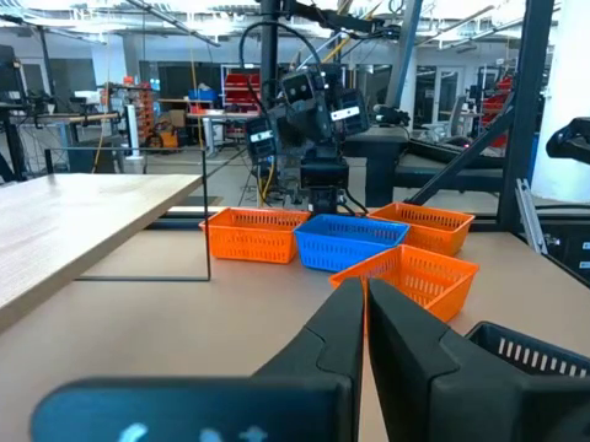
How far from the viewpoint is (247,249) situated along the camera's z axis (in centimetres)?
60.3

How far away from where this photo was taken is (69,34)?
3.52 metres

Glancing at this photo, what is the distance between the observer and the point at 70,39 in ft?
11.65

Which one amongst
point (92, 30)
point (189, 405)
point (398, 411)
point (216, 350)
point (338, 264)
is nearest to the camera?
point (189, 405)

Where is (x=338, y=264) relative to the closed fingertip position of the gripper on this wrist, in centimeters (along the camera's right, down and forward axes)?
(4.3, 4.1, 44.9)

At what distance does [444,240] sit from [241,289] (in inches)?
12.15

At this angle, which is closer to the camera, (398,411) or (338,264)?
(398,411)

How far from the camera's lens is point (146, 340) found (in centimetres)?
38.5

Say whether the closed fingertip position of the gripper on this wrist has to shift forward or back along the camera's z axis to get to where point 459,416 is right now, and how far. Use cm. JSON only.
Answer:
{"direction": "back", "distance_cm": 6.3}

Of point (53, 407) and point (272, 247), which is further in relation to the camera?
point (272, 247)

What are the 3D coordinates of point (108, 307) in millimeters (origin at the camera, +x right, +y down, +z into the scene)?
(-197, 93, 440)

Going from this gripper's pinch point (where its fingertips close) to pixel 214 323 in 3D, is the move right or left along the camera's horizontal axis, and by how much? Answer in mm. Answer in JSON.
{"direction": "left", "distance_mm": 100}

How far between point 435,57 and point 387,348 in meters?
3.62

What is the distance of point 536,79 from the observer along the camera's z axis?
2.189 ft

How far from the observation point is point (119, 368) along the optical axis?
13.79 inches

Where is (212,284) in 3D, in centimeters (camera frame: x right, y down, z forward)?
(-9.8, 7.6, 48.6)

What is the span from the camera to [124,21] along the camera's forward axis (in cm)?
348.6

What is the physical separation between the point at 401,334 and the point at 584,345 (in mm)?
397

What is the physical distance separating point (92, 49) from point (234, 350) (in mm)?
3958

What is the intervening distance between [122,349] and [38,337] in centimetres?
8.7

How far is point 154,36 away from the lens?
3535 mm

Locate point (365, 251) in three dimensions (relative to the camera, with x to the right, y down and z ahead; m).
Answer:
(0.097, 0.041, 0.534)

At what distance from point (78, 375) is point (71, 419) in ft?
1.20

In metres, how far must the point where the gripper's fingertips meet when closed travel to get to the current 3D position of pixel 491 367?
0.05

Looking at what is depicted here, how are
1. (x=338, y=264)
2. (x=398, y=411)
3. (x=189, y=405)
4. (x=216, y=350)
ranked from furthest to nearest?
(x=338, y=264) → (x=216, y=350) → (x=398, y=411) → (x=189, y=405)

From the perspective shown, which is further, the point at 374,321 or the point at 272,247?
the point at 272,247

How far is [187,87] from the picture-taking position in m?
3.66
